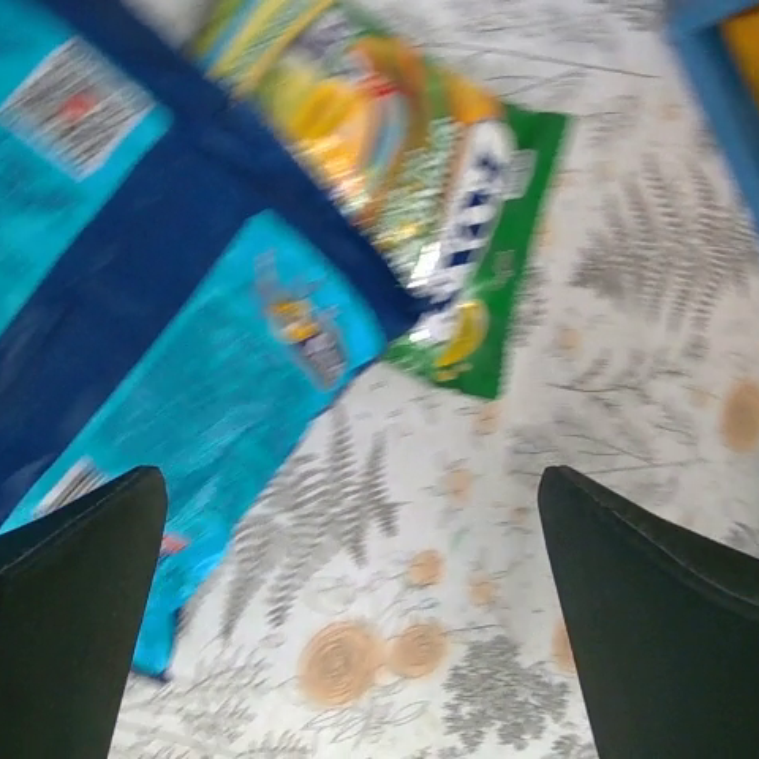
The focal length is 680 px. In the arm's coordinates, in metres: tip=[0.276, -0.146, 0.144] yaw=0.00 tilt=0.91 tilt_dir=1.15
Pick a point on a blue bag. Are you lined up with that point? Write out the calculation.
Blue bag: at (43, 291)
Going straight down, the gripper lands at: (238, 427)
Offset right in the picture ≈ -0.057 m
Offset up in the picture ≈ 0.043 m
Picture right, in the arm's axes = (cos(yaw), sin(yaw)) = (cos(0.00), sin(0.00)) = (1.000, 0.000)
Picture up, in the arm's axes = (-sin(yaw), cos(yaw)) = (0.000, 1.000)
Move = offset right · picture right + offset up · picture up = -0.057 · (1.000, 0.000) + 0.043 · (0.000, 1.000) = (-0.057, 0.043) m
Target = tip + move = (0.276, -0.146) + (-0.057, 0.043) = (0.219, -0.103) m
Length of the move = √((-0.057)² + 0.043²) = 0.071 m
Lined up (within 0.02 m)? 0.071 ≥ 0.02, so no
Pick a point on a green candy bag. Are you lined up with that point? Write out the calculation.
Green candy bag: at (429, 157)
Going straight down, the gripper lands at: (238, 427)
Offset right in the picture ≈ 0.085 m
Offset up in the picture ≈ 0.101 m
Picture right, in the arm's axes = (cos(yaw), sin(yaw)) = (cos(0.00), sin(0.00)) = (1.000, 0.000)
Picture up, in the arm's axes = (-sin(yaw), cos(yaw)) = (0.000, 1.000)
Move = offset right · picture right + offset up · picture up = 0.085 · (1.000, 0.000) + 0.101 · (0.000, 1.000) = (0.085, 0.101) m
Target = tip + move = (0.276, -0.146) + (0.085, 0.101) = (0.361, -0.045) m
Length of the move = √(0.085² + 0.101²) = 0.132 m
Lined up (within 0.02 m)? 0.132 ≥ 0.02, so no
